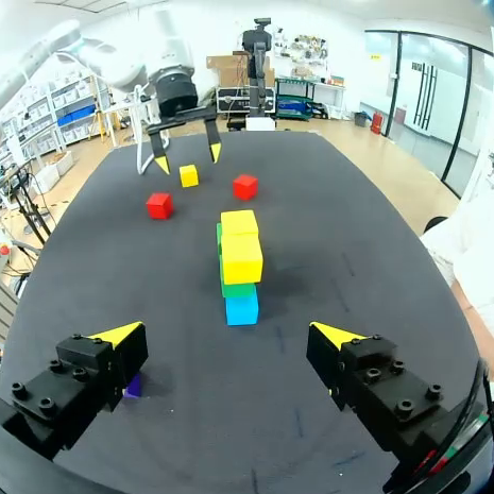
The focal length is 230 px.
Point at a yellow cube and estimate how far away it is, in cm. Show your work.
Pixel: (241, 250)
Edges: (242, 235), (242, 283)
Size in the image = 283 - 235 = 48 px
Physical size ~ 3.9 cm
Distance from the camera = focal length * physical size / size in the image = 230 * 3.9 / 48 = 18.7 cm
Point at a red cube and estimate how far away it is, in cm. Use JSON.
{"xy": [245, 185], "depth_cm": 35.2}
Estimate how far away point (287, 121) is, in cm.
327.9
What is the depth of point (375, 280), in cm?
25.0
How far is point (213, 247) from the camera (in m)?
0.298
